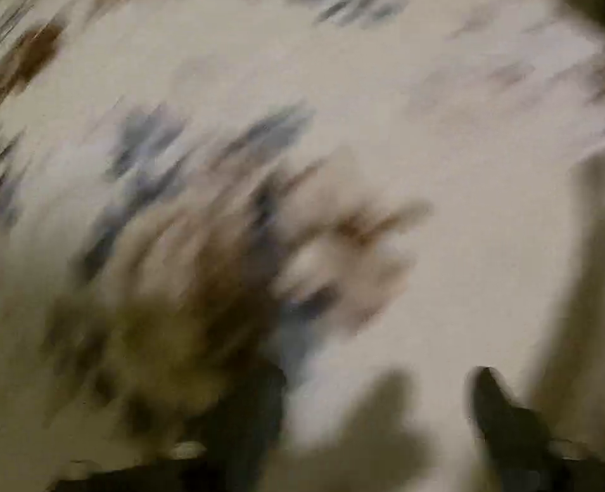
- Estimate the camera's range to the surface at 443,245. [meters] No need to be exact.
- 0.18 meters.
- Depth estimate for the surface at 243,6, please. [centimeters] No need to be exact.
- 27 centimeters.
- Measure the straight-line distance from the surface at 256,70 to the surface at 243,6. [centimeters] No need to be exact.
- 8 centimeters.
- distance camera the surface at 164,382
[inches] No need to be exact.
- 7 inches.
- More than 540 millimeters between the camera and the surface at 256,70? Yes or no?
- No.
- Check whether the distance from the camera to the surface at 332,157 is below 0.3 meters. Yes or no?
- Yes.
